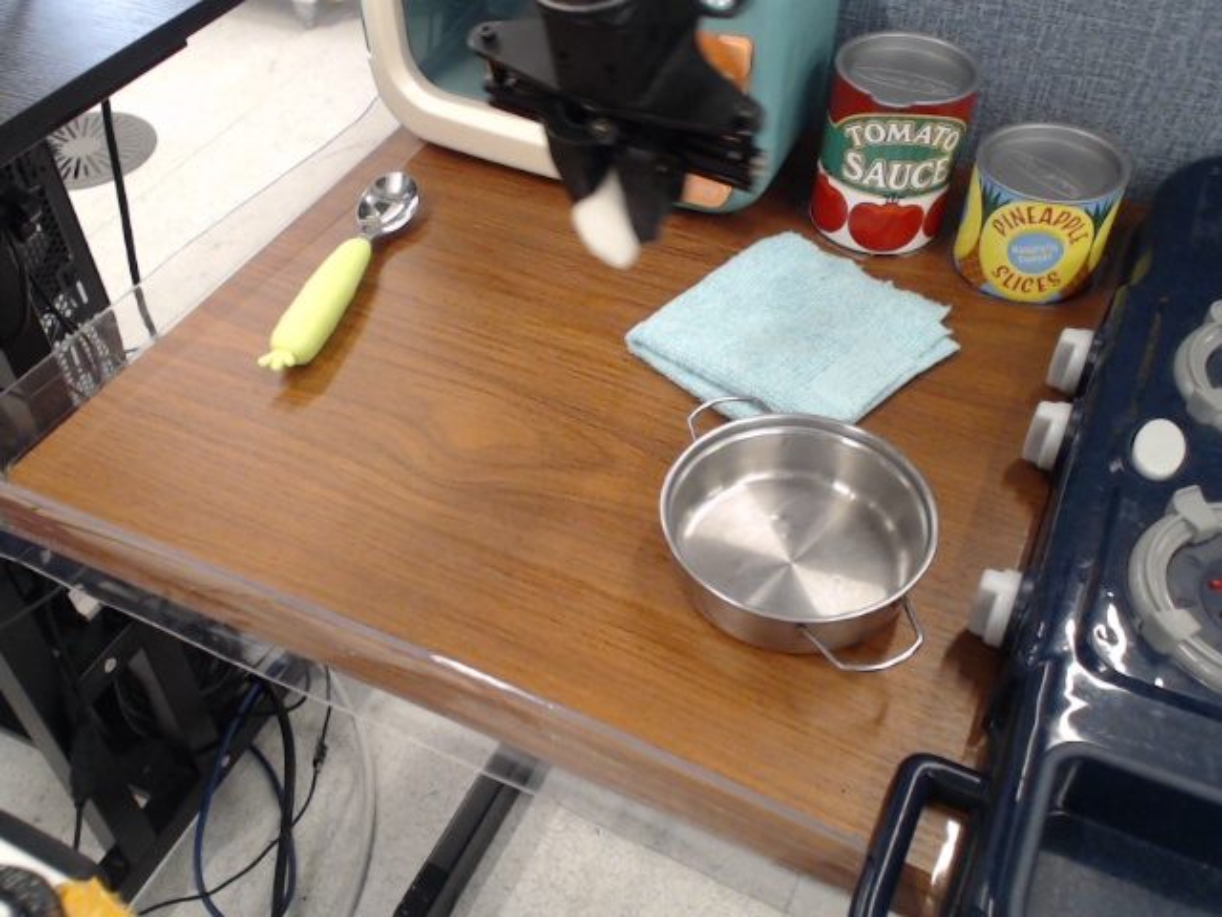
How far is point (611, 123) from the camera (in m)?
0.375
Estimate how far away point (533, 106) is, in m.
0.386
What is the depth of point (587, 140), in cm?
37.9
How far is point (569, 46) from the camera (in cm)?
33.9
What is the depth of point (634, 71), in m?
0.341
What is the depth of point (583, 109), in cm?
35.8
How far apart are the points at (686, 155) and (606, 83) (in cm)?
3.7
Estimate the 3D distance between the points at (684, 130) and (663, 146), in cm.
1.2
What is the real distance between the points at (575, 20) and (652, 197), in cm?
7.6
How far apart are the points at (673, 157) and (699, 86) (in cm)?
2.5
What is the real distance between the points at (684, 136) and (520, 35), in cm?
6.2
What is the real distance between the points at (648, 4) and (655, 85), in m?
0.029
